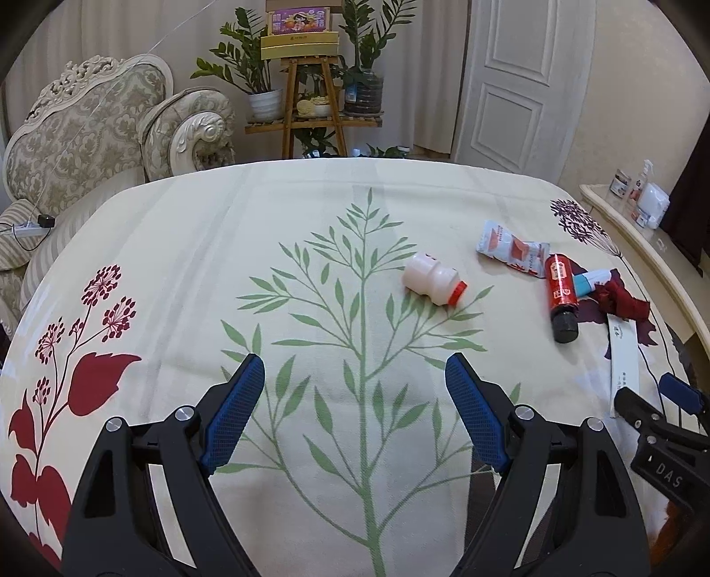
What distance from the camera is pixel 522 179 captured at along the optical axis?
32.9 cm

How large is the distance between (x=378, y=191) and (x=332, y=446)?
23.6 centimetres

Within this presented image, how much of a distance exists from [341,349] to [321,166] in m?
0.243

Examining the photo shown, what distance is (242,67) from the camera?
2.513ft

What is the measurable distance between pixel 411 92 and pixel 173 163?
1610 mm

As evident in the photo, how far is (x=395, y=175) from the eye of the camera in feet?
0.973

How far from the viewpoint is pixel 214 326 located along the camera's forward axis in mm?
155

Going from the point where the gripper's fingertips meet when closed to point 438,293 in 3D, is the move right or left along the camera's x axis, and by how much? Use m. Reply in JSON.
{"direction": "right", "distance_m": 0.050}

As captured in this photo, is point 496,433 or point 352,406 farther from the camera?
point 352,406

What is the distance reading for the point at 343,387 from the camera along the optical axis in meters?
0.135

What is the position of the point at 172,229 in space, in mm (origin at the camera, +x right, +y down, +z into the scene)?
(-186, -58, 228)

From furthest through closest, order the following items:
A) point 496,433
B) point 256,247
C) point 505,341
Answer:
1. point 256,247
2. point 505,341
3. point 496,433

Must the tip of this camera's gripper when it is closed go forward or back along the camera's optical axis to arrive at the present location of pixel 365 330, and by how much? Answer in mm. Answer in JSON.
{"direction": "forward", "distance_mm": 29}

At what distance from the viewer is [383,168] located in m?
0.307

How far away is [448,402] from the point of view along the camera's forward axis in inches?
5.08

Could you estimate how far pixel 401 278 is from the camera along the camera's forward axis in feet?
0.577

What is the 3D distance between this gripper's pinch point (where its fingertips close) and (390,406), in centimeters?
3.1

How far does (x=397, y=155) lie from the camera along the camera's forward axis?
1145 mm

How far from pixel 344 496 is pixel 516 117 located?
1.891m

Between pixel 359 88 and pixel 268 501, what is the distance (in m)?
1.201

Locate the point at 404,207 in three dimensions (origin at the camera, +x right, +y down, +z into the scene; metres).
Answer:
(0.045, -0.075, 0.250)

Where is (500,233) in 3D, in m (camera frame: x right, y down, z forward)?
(0.114, -0.042, 0.193)

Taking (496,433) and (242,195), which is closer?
(496,433)

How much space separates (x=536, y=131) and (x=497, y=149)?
358mm

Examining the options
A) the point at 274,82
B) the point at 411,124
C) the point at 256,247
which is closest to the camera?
the point at 256,247

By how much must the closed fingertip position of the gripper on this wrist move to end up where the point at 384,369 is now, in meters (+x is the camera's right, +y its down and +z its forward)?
(0.015, 0.010, 0.012)

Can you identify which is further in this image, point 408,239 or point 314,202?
point 314,202
